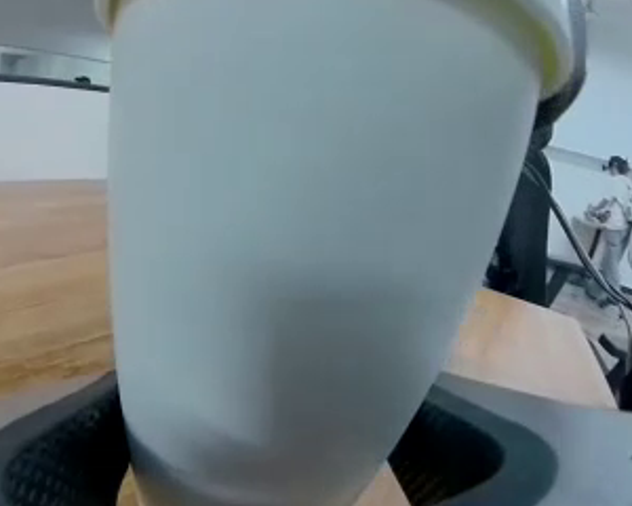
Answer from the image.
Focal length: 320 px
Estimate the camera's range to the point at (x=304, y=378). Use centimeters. About 7.1 centimeters.
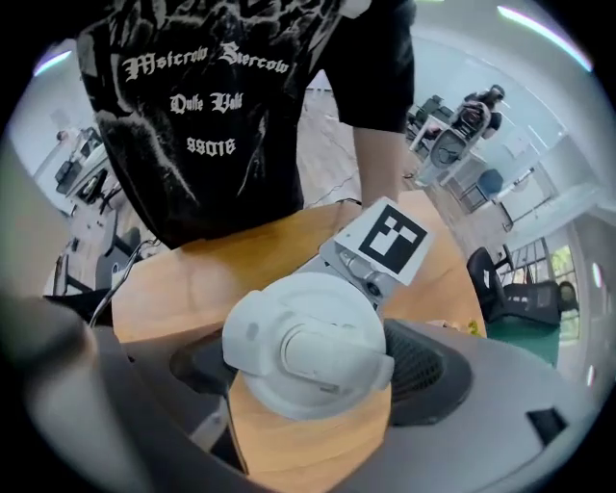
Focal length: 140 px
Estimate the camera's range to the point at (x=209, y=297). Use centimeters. About 23.2 centimeters.
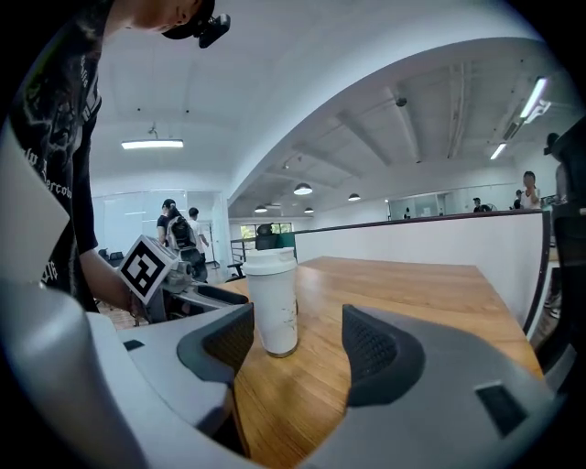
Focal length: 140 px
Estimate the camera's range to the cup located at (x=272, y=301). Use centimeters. About 19.3 centimeters.
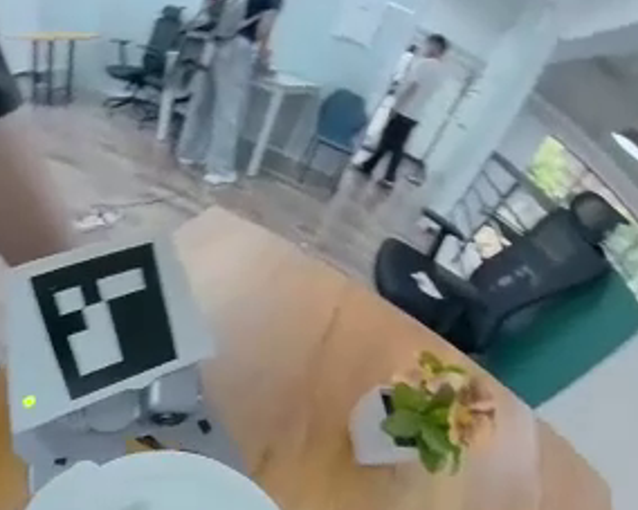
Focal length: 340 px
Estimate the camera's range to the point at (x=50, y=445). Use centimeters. About 10.2 centimeters.
